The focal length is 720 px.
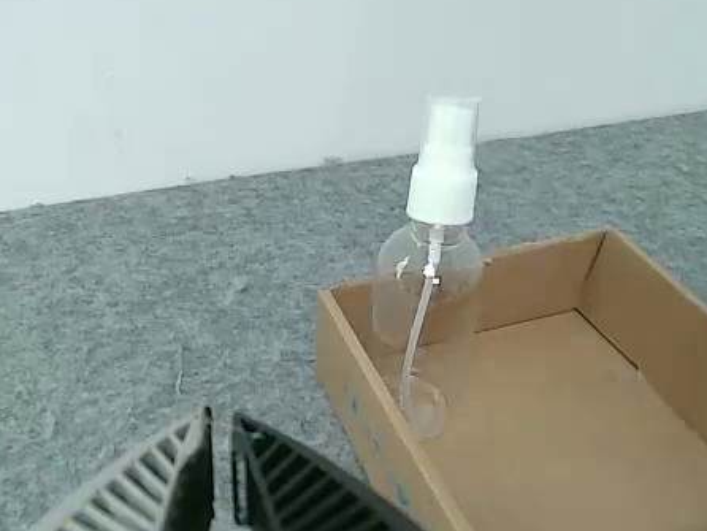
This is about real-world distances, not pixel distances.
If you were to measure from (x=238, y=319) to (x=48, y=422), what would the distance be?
14.6cm

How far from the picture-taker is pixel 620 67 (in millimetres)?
701

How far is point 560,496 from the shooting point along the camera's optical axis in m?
0.41

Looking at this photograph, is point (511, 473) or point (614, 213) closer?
point (511, 473)

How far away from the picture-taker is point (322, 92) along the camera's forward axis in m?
0.61

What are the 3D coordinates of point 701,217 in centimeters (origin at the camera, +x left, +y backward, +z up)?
(-28.4, -63.1, 3.8)

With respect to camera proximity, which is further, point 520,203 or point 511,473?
point 520,203

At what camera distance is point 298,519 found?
10.2 centimetres

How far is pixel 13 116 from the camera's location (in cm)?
53.4

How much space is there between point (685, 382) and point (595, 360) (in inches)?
2.17

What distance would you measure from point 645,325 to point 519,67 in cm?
28.5

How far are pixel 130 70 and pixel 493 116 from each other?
1.092ft

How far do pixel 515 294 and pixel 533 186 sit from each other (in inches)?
6.96

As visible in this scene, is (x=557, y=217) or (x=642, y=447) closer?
(x=642, y=447)

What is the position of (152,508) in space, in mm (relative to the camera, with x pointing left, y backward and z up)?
(28, -96, -34)

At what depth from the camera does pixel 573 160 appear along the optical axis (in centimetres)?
66.5

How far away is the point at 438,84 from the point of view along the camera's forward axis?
0.64m

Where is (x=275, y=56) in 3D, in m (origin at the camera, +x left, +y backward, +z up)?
(0.063, -0.577, 0.165)

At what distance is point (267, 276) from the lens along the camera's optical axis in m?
0.54

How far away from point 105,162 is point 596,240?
382 mm

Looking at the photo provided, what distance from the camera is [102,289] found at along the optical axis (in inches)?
20.16
